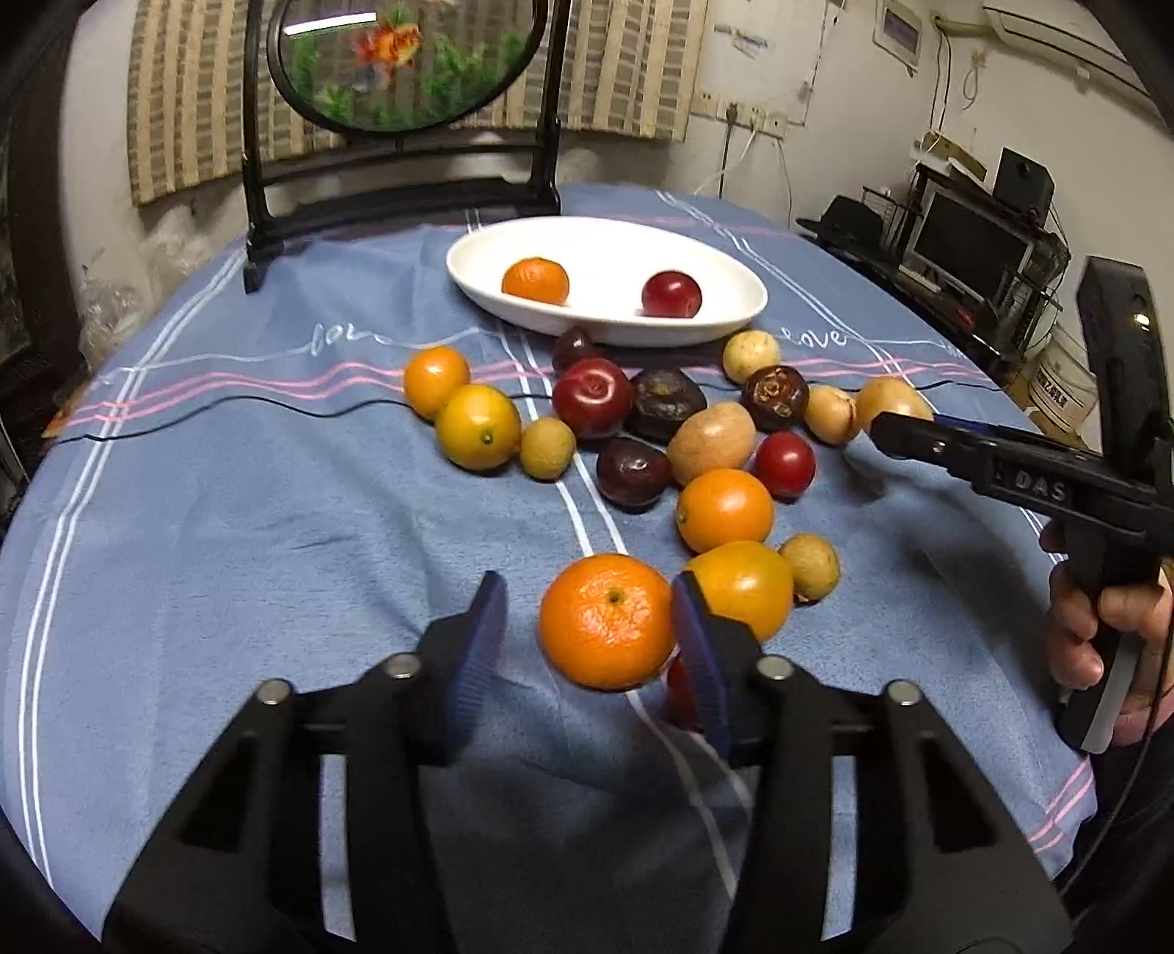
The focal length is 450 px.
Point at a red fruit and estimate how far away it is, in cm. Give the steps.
Pixel: (593, 395)
Edges: (568, 369), (620, 426)
Size in pixels = √((620 − 568)² + (426 − 369)²) = 77 px
True size ≈ 3.6 cm
Depth = focal length × true size ÷ size in pixels = 450 × 3.6 ÷ 77 = 21.0 cm
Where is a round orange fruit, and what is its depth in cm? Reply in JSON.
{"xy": [605, 617], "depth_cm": 12.5}
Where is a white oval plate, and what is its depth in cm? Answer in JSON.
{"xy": [609, 260], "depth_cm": 39.9}
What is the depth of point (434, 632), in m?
0.09
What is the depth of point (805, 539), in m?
0.17
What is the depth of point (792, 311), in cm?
37.5
